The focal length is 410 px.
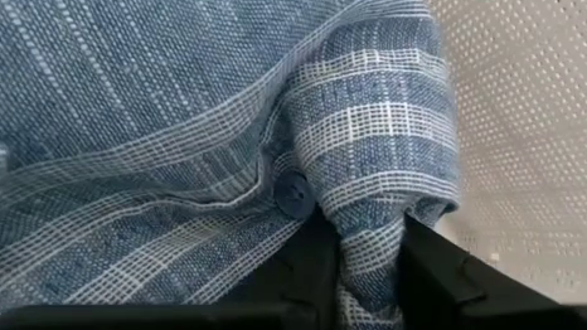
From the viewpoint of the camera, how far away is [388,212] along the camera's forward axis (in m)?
0.08

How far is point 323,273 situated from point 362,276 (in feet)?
0.05

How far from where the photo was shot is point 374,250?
7.8 cm

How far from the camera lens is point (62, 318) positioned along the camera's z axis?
1.41 inches

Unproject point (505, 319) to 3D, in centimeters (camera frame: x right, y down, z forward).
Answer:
(2.3, 1.7, 4.3)

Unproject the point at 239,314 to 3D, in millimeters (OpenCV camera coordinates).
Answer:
(-4, 13, 35)

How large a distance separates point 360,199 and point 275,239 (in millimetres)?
28

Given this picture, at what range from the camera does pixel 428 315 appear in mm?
66

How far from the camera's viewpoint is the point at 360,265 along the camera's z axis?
0.08m

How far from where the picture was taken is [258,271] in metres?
0.07

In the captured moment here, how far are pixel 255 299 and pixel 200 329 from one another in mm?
27

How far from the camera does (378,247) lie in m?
0.08

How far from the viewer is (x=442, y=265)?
68 millimetres

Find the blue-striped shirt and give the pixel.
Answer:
[164, 112]

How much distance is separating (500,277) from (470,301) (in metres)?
0.01
